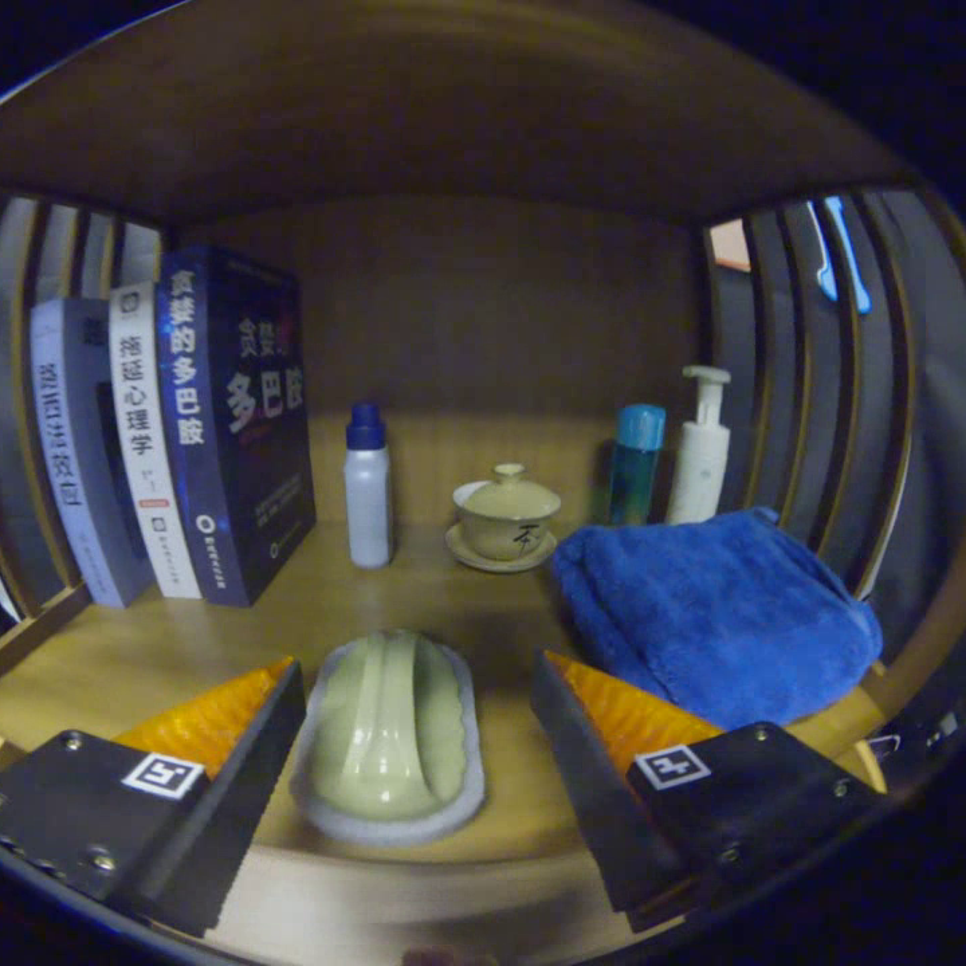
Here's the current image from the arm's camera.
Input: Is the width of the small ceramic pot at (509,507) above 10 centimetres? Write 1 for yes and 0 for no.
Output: 0
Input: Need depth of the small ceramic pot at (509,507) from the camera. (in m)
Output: It's 0.301 metres away.
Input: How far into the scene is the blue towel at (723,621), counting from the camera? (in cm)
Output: It's roughly 16.6 centimetres from the lens.
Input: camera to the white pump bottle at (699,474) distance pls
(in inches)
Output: About 12.1 inches.
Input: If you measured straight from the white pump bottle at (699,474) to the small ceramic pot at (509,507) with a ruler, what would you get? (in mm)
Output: Approximately 170 millimetres.
